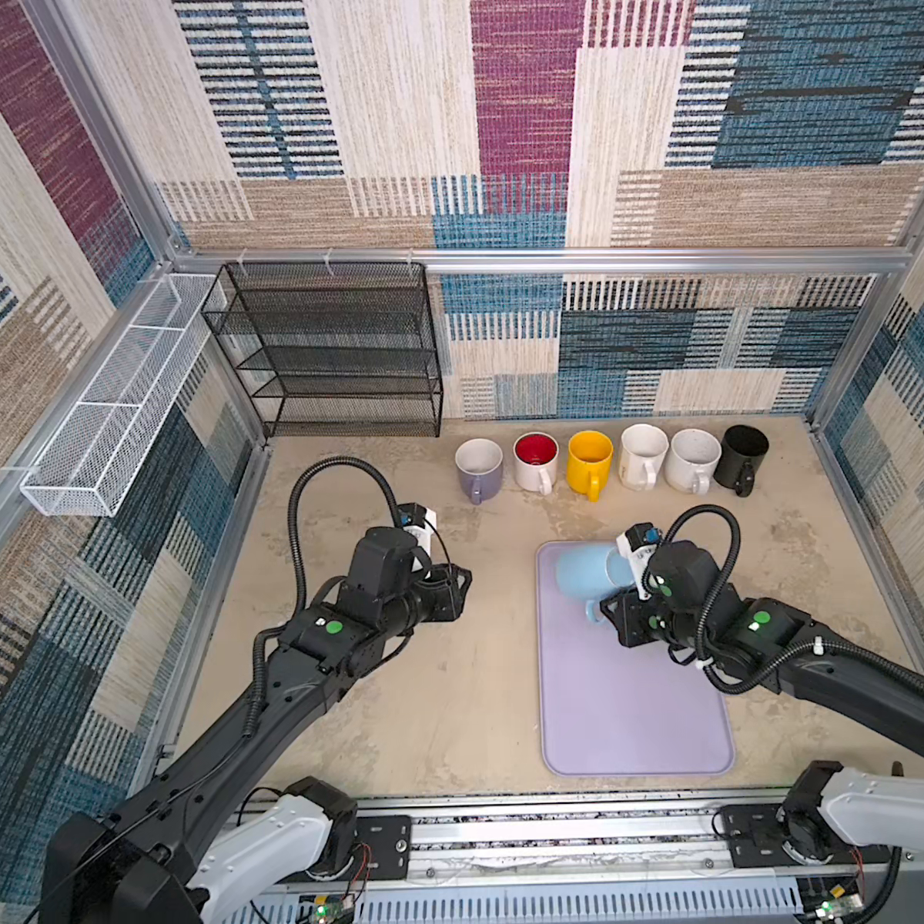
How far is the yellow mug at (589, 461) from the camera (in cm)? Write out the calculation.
Endpoints: (585, 494), (593, 428)
Physical size ≈ 12.8 cm
Apparent size = √((593 − 585)² + (494 − 428)²) = 66 px
Focal length ≈ 580 px
Depth = focal length × physical size ÷ apparent size = 580 × 12.8 ÷ 66 = 112.5 cm
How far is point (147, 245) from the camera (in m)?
0.915
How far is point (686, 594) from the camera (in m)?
0.625
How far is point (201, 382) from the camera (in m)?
1.072
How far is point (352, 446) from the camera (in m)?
1.212
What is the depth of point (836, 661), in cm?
52.5
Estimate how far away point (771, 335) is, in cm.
112.1
